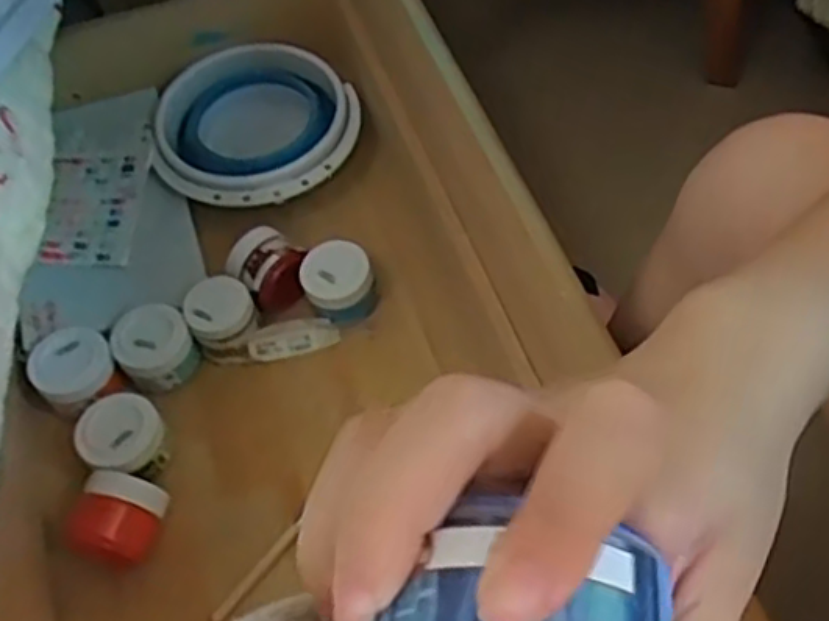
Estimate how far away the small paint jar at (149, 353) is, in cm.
75.2
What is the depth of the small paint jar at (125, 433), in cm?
70.6
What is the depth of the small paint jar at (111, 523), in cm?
67.2
